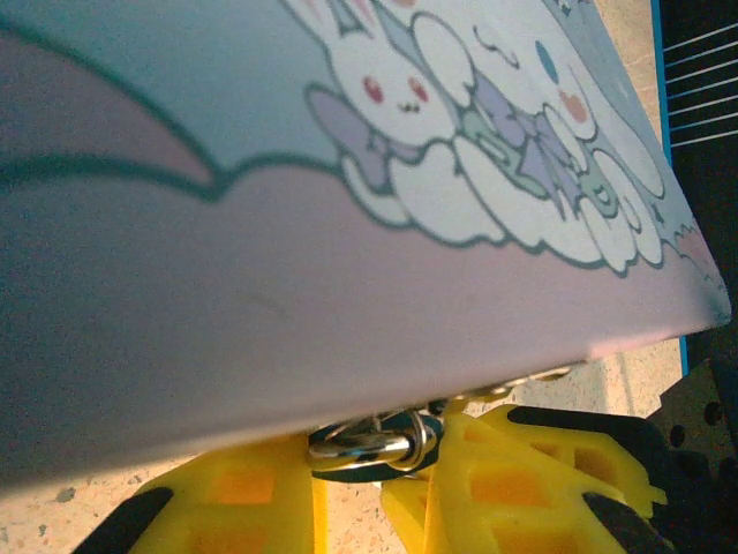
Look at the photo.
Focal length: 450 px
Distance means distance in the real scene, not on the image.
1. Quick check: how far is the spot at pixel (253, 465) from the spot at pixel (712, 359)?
They're about 13.1 centimetres apart.
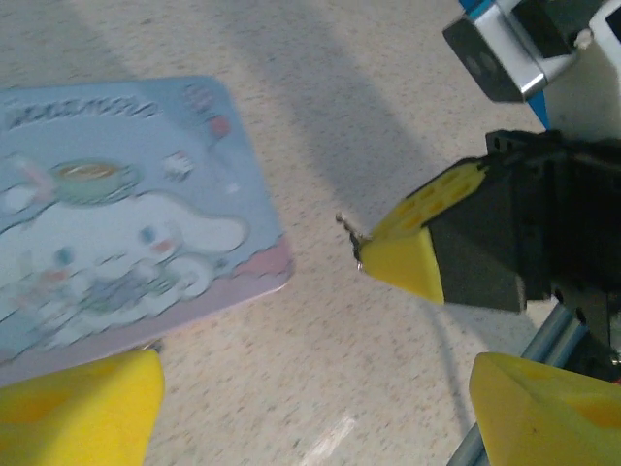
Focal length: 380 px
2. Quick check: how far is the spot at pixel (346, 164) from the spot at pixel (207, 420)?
They're about 22.6 centimetres apart.
